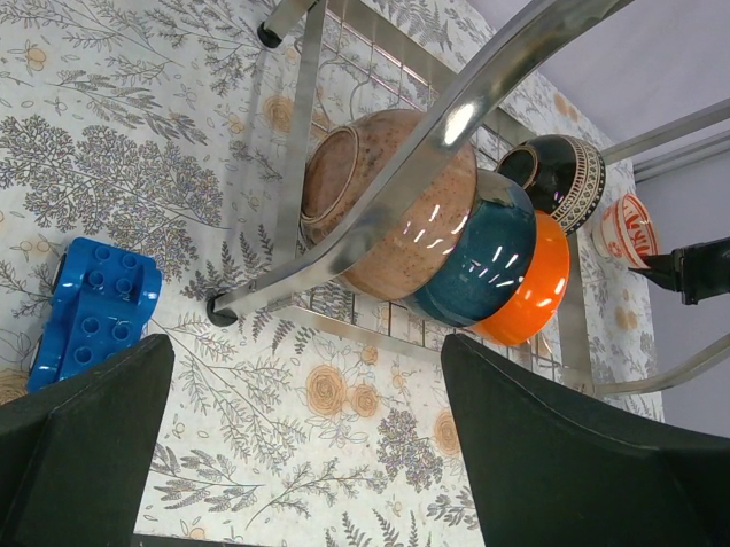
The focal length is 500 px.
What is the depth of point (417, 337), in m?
0.463
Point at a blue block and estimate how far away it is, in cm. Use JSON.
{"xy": [109, 280], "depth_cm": 29.3}
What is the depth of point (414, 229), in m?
0.276
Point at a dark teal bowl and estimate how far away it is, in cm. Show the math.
Position in the image: (467, 289)
Endpoints: (444, 322), (521, 188)
Apparent span = √((521 − 444)² + (322 − 188)²) = 155 px
Real span ≈ 10.7 cm
Depth = focal length × real span ÷ apparent span = 500 × 10.7 ÷ 155 = 34.5 cm
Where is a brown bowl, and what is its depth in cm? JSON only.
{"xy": [404, 260], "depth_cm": 28.5}
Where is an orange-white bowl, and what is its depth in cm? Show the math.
Position in the image: (522, 317)
Endpoints: (500, 343), (562, 231)
Apparent span = √((562 − 500)² + (343 − 231)²) = 128 px
Real span ≈ 9.7 cm
Depth = focal length × real span ÷ apparent span = 500 × 9.7 ÷ 128 = 37.9 cm
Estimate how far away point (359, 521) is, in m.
0.378
